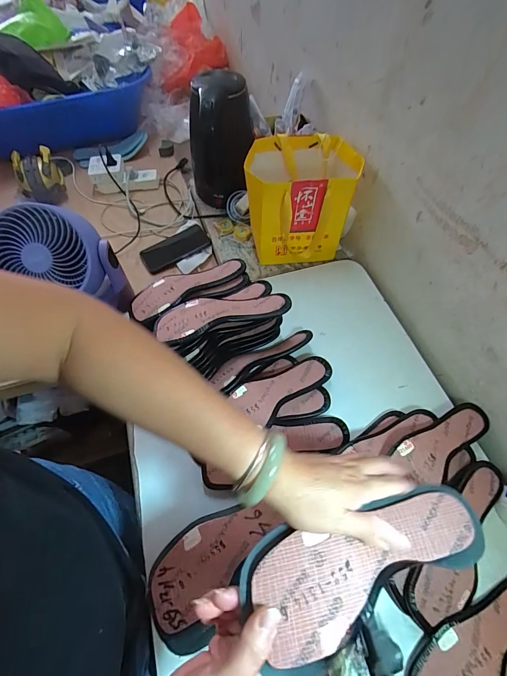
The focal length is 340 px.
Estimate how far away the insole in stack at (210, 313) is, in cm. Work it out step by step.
Edges: (155, 332), (289, 297)
Actual span ≈ 22.4 cm
Apparent span = √((289 - 155)² + (332 - 297)²) = 138 px
Depth = focal length × actual span / apparent span = 340 × 22.4 / 138 = 55.2 cm
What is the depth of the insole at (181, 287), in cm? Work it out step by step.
Edges: (130, 315), (240, 259)
Actual span ≈ 22.0 cm
Apparent span = √((240 - 130)² + (315 - 259)²) = 123 px
Depth = focal length × actual span / apparent span = 340 × 22.0 / 123 = 60.8 cm
